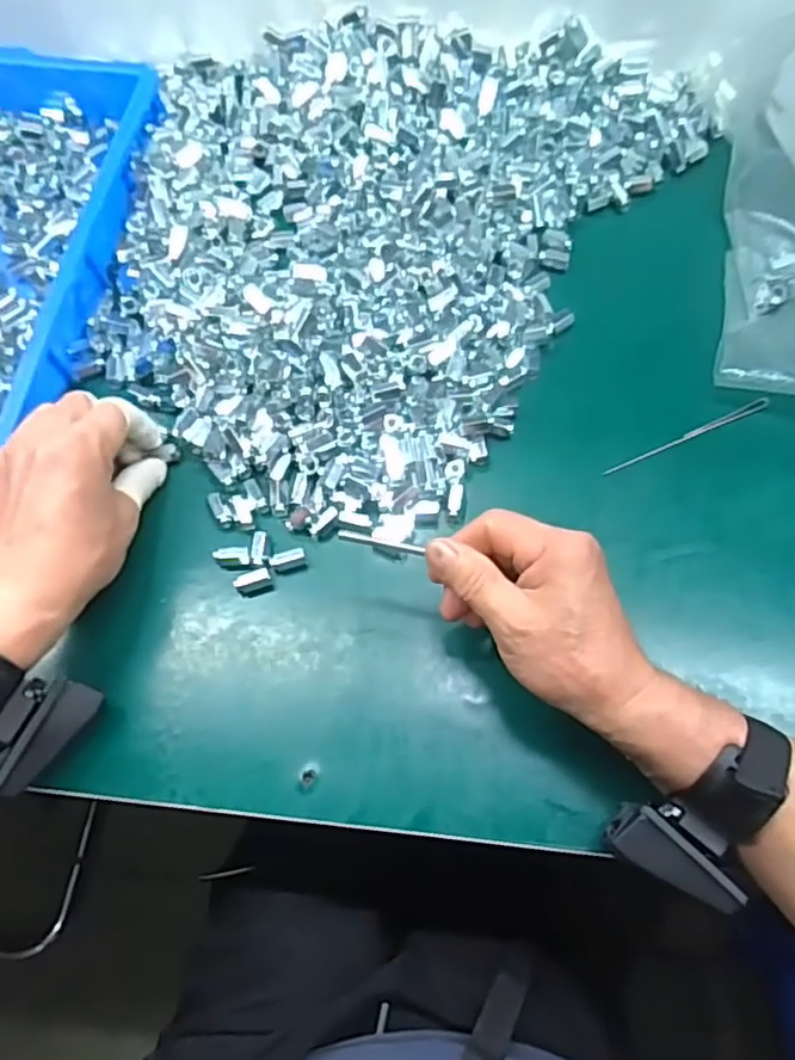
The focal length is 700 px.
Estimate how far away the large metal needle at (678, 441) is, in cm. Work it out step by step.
Opposite edges: (606, 475), (769, 400)
Physical size ≈ 11.8 cm
Size in pixels = √((769 − 606)² + (475 − 400)²) = 179 px
Distance = focal length × physical size / size in pixels = 700 × 11.8 / 179 = 46.1 cm
